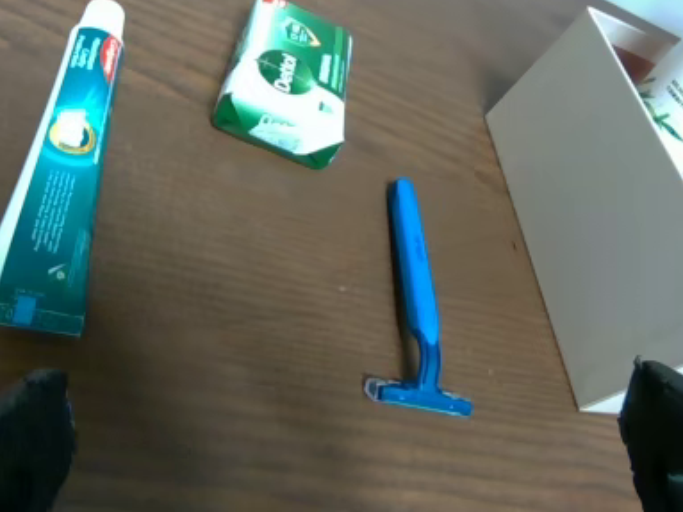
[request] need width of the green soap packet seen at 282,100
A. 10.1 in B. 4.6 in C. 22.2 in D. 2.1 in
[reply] D
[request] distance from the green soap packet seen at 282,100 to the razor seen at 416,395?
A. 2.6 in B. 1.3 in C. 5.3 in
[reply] C
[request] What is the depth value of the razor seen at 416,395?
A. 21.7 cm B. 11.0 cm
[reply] A
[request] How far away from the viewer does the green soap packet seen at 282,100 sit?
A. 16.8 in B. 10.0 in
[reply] B
